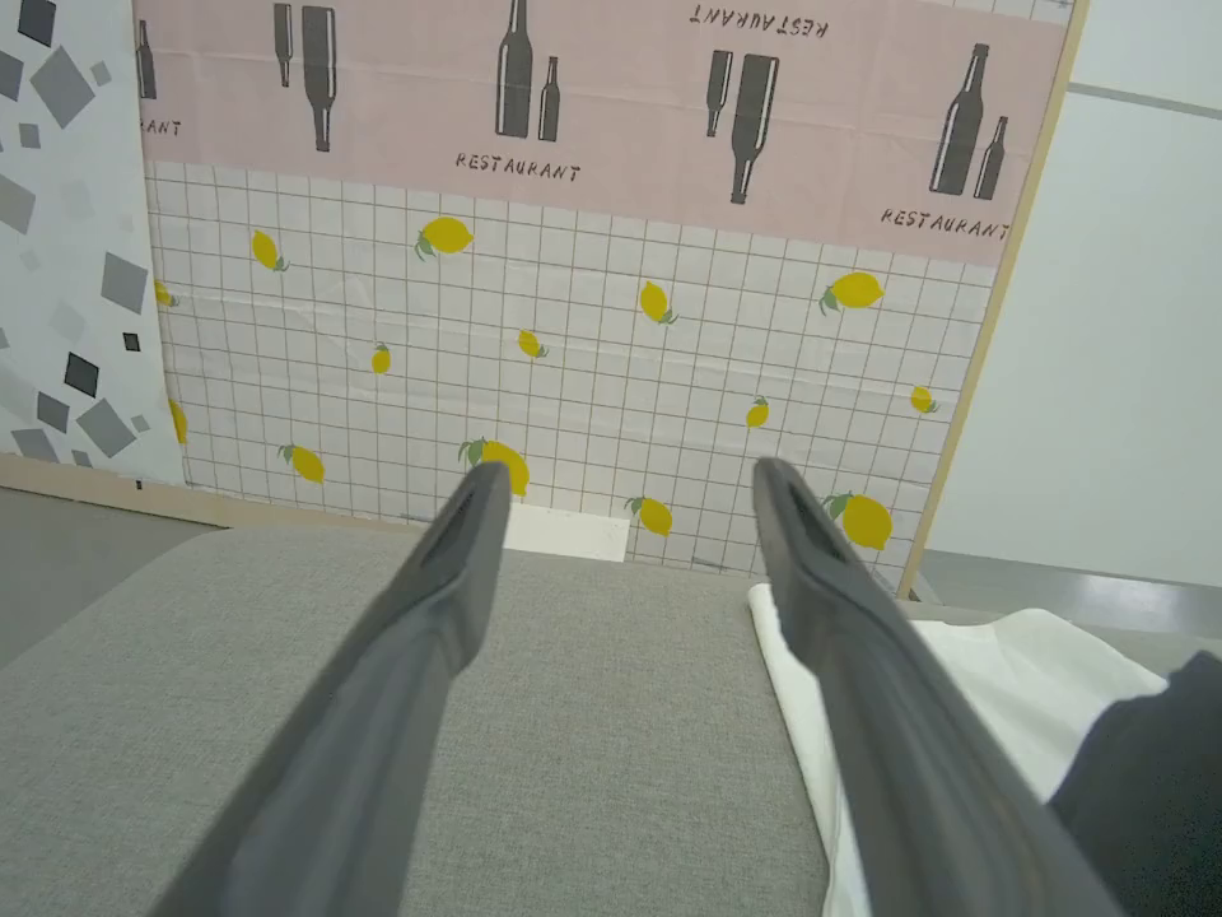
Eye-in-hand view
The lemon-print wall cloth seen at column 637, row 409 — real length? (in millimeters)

It comes to about 1274 millimeters.

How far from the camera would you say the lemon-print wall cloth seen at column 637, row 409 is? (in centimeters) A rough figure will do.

100 centimeters, roughly.

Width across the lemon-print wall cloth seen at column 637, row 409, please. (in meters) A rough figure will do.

Around 0.47 meters across.

